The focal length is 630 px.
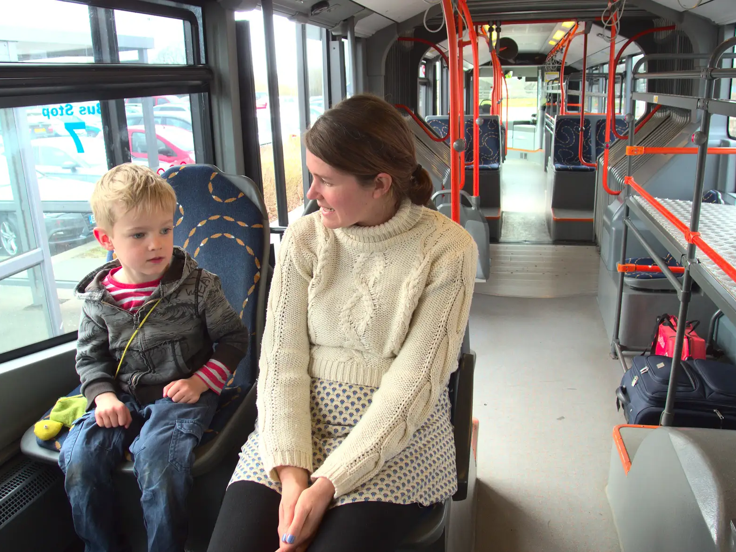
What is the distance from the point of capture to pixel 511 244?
6.46 meters

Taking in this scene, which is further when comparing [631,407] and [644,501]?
[631,407]

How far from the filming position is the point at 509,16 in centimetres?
592

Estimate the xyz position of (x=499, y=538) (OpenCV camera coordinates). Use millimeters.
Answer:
(490, 978, 2348)

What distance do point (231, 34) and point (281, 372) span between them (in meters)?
1.76

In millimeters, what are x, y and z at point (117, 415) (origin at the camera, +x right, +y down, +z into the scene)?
(-656, 366, 1645)

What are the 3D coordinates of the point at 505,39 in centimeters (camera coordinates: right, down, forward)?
(192, -332, 883)

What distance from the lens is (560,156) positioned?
747cm

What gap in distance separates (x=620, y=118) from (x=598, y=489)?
5703 millimetres

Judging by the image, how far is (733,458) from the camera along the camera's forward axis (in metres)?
1.62

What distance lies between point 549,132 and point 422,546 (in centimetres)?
1030

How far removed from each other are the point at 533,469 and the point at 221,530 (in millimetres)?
1814

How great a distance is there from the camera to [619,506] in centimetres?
236

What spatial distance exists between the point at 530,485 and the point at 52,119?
2.29 m

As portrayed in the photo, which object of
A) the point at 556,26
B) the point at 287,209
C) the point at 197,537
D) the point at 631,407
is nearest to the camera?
the point at 197,537

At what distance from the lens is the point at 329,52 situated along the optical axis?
5.20m

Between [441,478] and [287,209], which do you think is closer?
[441,478]

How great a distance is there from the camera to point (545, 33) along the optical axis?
10168 millimetres

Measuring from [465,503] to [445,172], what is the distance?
5.09 meters

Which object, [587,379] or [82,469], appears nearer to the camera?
[82,469]

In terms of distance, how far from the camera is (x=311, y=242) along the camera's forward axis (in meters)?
1.68

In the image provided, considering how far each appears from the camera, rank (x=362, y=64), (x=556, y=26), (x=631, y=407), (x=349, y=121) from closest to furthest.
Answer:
(x=349, y=121) → (x=631, y=407) → (x=362, y=64) → (x=556, y=26)

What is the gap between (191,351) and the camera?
183 centimetres
